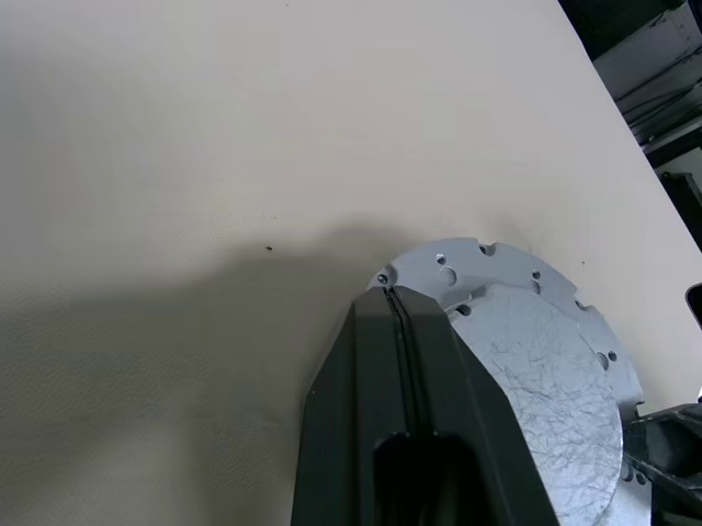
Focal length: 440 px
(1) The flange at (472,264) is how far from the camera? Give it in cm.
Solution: Roughly 11.4 centimetres from the viewpoint.
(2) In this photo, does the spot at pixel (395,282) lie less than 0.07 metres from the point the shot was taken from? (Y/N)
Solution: N.
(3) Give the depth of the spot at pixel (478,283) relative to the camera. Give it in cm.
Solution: That's 11.2 centimetres.
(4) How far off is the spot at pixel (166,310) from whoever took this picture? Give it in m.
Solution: Roughly 0.103 metres from the viewpoint.
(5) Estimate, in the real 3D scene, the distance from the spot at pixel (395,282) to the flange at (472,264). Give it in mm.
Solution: About 23 millimetres.
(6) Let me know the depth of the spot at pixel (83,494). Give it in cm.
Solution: It's 8.1 centimetres away.
